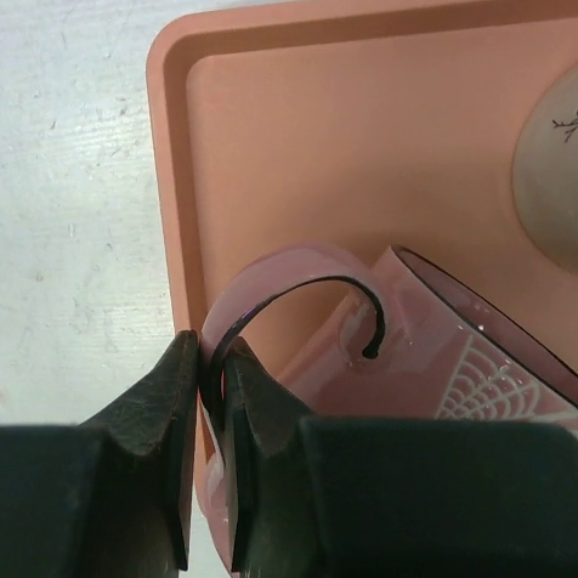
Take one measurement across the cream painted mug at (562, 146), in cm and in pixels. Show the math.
Actual size ≈ 7.0 cm
Opposite edges: (562, 77), (562, 265)
Size in pixels = 265 - 77 = 188 px
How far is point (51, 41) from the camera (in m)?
0.222
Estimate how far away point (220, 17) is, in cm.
17.3
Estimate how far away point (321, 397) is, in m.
0.130
